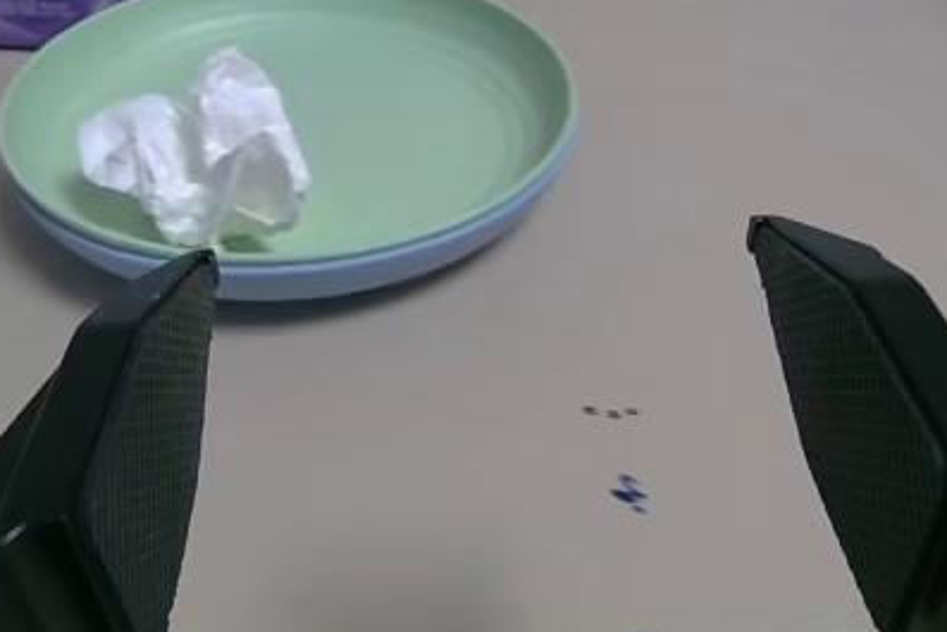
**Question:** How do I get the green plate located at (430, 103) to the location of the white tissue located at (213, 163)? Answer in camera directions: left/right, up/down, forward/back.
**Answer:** 2.5 inches left, 1.2 inches down, 3.8 inches back

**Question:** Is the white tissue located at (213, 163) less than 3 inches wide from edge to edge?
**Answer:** Yes

